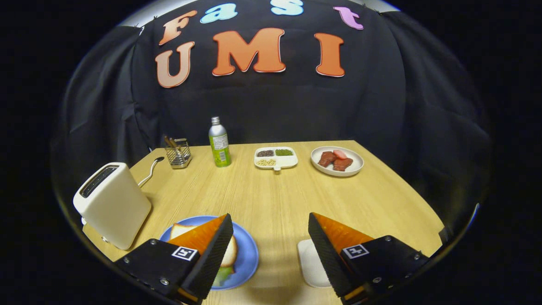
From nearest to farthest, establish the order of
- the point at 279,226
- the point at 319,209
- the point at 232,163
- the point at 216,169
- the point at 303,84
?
1. the point at 279,226
2. the point at 319,209
3. the point at 216,169
4. the point at 232,163
5. the point at 303,84

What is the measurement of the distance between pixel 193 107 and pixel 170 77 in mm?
291

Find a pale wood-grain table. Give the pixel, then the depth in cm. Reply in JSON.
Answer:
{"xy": [271, 195], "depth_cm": 40.3}

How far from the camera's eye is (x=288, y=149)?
25.39 inches

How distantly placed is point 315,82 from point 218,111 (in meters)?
0.526

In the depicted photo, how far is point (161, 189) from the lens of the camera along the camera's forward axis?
1.290 feet

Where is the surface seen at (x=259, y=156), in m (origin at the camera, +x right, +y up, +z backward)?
(-0.046, -0.018, -0.597)

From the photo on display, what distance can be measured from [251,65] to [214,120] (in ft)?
1.300

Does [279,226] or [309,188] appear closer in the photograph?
[279,226]

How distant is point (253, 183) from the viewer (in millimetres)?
453

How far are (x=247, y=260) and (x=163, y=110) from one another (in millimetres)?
996

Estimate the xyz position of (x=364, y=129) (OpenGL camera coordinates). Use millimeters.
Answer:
(534, 155, -741)

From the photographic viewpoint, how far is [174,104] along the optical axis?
28.78 inches

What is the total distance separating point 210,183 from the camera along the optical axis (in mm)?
449

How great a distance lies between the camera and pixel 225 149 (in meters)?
0.524

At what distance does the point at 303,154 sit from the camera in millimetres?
637

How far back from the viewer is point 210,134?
489 mm

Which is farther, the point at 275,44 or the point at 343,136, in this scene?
the point at 343,136
